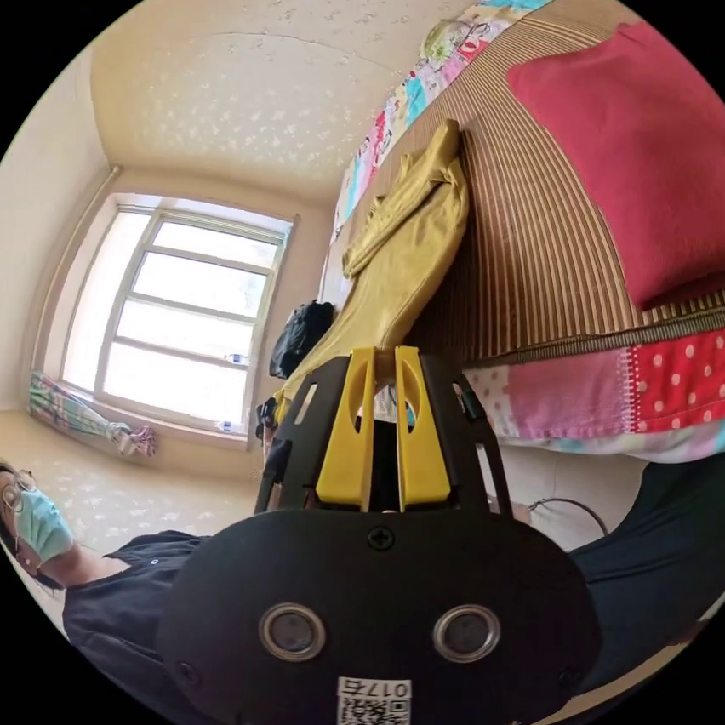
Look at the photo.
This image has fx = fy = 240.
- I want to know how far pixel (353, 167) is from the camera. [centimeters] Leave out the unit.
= 140
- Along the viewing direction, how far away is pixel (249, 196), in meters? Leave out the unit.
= 1.80
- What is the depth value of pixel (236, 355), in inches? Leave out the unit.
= 74
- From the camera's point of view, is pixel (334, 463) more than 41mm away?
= yes
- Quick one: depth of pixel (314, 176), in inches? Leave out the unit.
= 67
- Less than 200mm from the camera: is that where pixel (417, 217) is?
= no
